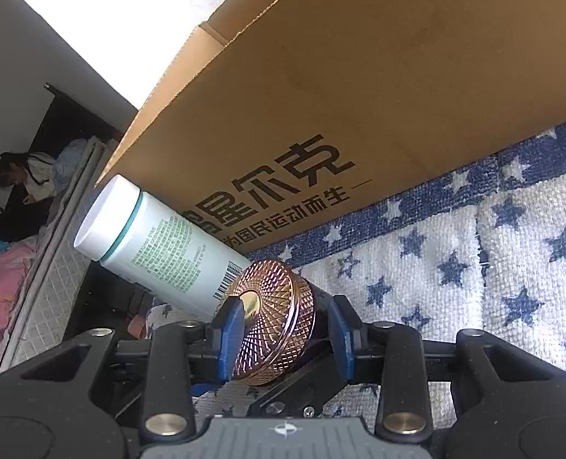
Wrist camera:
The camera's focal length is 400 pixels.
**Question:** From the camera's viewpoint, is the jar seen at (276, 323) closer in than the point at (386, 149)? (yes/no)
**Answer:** Yes.

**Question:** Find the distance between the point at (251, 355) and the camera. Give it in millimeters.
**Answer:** 128 millimeters.

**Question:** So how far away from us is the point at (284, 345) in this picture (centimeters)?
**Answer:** 12.4 centimeters.

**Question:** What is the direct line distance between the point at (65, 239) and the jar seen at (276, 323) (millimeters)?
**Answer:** 1861 millimeters.

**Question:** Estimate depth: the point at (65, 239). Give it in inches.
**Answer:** 66.8 inches.

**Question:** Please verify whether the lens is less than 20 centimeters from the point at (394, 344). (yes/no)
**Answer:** Yes.

